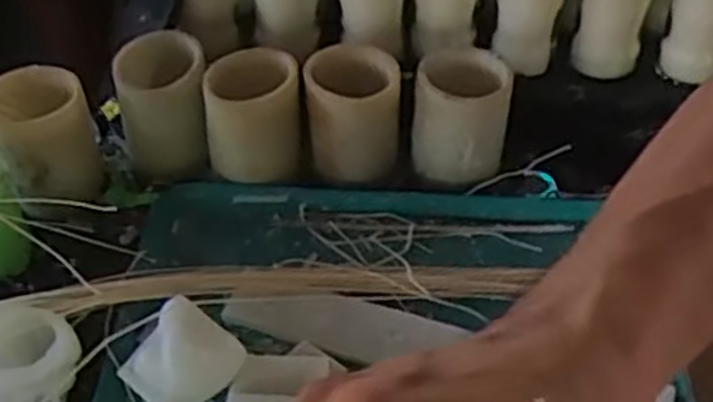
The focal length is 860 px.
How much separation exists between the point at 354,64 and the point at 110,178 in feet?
0.92

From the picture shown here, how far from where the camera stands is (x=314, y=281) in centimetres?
72.6

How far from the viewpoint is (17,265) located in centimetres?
76.6

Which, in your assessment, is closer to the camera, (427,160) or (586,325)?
(586,325)

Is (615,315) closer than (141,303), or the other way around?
(615,315)

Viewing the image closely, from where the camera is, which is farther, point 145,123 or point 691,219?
point 145,123

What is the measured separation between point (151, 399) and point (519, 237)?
1.150 feet

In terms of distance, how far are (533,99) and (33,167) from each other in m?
0.48

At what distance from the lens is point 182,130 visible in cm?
83.1

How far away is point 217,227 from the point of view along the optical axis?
79.9cm

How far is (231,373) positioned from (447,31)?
40.8cm

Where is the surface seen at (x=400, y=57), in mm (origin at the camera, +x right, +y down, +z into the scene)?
(44, -144, 863)

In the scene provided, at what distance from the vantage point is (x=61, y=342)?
0.66m

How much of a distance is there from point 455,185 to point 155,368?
335 millimetres

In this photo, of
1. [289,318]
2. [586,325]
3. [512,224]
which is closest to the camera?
[586,325]

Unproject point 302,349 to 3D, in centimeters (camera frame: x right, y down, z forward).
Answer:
(-4.2, 11.5, 66.8)

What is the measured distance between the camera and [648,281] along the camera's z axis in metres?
0.27

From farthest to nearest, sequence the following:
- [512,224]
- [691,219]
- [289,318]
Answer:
[512,224]
[289,318]
[691,219]

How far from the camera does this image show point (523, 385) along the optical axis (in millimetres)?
223

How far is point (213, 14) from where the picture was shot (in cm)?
90.3

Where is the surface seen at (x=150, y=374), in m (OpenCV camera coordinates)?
(-0.152, 0.128, 0.632)

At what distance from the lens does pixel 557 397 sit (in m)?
0.22

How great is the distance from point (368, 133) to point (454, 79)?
0.09 metres
